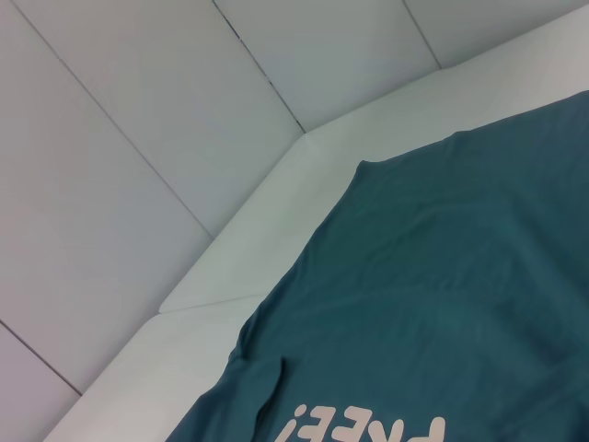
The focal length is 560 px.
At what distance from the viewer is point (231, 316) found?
30.71 inches

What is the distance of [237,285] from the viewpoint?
0.85m

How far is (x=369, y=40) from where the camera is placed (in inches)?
42.97

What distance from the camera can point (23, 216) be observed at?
902mm

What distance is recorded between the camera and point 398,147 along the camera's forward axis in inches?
34.70

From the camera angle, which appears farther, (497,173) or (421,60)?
(421,60)

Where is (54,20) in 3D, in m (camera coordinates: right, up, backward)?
(-0.429, 0.354, -0.985)

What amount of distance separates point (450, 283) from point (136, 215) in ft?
2.22

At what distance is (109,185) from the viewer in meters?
1.00

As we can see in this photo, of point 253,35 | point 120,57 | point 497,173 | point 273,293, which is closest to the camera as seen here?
point 497,173

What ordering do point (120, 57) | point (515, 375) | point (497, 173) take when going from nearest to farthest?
point (515, 375)
point (497, 173)
point (120, 57)

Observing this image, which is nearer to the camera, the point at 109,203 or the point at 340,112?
the point at 109,203

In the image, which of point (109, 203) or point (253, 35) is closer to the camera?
point (109, 203)

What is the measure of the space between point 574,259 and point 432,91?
0.61 m

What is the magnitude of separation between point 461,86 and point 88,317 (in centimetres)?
72.9

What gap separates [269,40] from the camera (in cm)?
121.5

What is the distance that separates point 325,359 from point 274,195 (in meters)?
0.58

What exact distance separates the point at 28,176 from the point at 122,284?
23.9 cm

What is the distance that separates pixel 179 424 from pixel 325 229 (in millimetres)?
338

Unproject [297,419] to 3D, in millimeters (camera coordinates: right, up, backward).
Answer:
(-2, -179, -510)

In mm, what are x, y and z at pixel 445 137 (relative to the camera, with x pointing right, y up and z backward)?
(208, 122, -799)

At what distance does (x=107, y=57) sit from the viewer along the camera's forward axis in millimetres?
1042

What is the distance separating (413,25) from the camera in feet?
3.37
